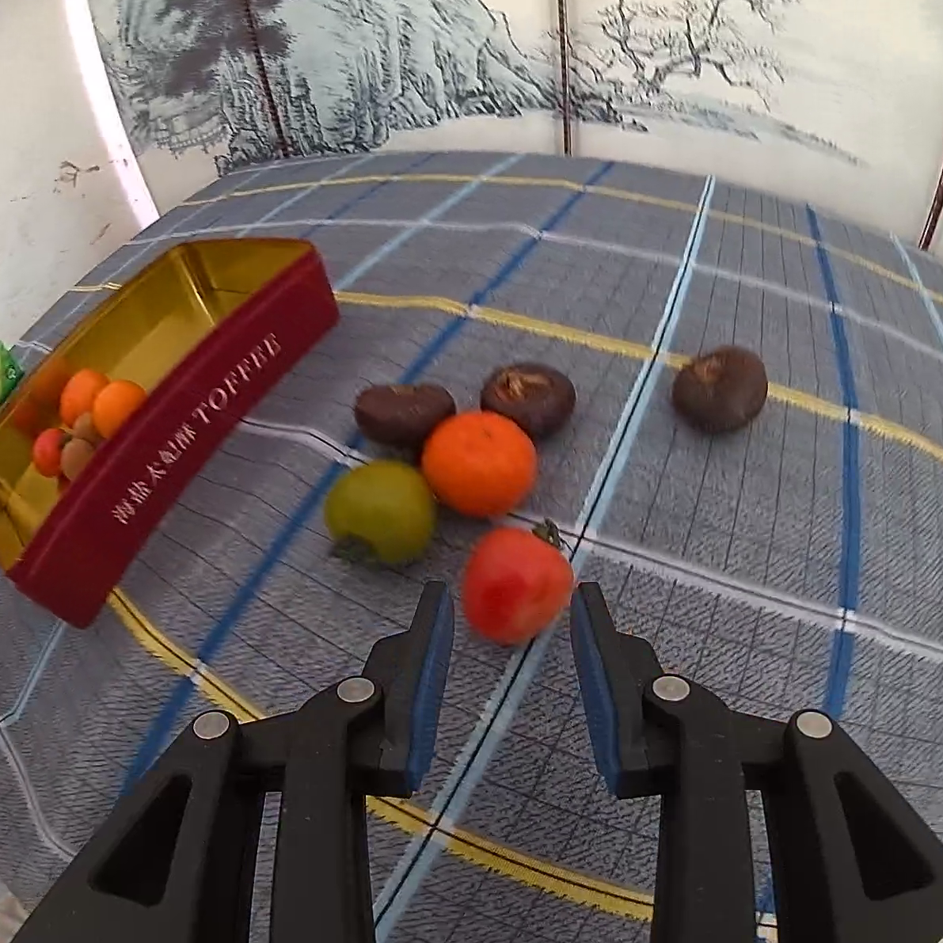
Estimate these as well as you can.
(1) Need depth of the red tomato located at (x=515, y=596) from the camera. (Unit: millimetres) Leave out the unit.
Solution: 131
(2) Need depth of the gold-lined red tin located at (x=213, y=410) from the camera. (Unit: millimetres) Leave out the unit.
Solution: 200
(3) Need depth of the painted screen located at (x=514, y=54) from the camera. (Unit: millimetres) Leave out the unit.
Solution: 455
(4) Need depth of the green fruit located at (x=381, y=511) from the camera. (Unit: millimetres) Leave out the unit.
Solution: 146
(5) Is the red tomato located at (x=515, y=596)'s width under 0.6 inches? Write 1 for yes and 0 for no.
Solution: 0
